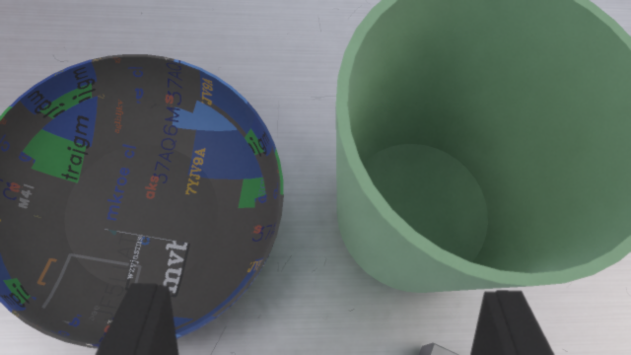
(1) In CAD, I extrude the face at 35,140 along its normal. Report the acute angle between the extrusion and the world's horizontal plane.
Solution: approximately 42°
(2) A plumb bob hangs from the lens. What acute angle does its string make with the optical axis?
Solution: approximately 21°
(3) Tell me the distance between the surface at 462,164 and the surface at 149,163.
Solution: approximately 0.13 meters
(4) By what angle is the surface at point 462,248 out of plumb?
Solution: approximately 90°
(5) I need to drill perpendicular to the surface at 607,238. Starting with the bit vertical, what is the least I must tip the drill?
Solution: approximately 82°
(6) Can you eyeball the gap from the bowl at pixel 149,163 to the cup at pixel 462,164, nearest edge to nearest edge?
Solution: approximately 0.02 meters
